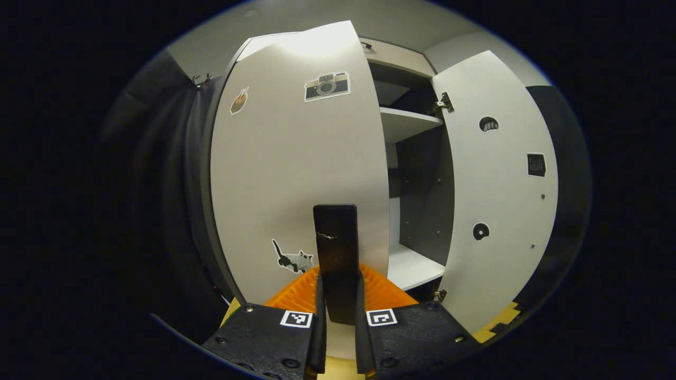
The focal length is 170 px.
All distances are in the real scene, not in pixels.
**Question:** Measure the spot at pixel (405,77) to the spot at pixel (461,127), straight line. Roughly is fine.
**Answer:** 209 mm

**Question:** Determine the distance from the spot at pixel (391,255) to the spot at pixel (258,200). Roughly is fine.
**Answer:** 501 mm

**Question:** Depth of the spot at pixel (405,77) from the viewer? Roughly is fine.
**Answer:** 310 mm

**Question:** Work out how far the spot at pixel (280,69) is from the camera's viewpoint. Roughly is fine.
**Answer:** 131 mm

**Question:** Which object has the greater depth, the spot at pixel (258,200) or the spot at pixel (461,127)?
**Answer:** the spot at pixel (461,127)

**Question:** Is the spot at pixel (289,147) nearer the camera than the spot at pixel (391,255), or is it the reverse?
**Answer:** the spot at pixel (289,147)

